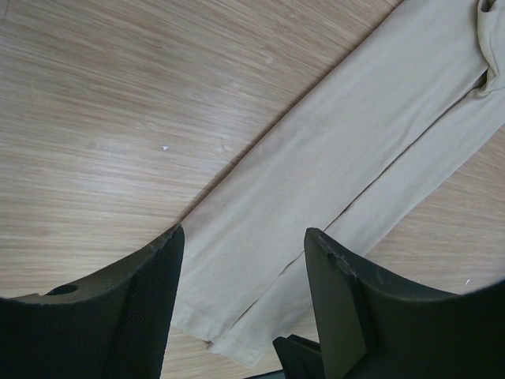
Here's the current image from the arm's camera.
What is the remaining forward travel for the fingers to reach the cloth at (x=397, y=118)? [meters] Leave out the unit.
0.165
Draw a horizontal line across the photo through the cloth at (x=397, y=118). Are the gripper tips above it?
No
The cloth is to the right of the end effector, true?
Yes
